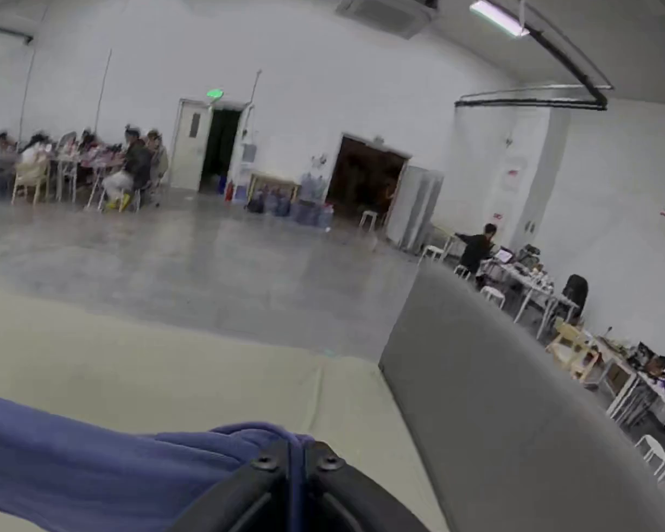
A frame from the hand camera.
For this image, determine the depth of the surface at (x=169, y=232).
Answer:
around 3.71 m
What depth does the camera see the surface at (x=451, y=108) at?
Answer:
around 6.27 m
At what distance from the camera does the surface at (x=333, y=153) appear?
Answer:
around 6.26 m
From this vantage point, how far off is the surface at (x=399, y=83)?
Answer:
around 5.95 m
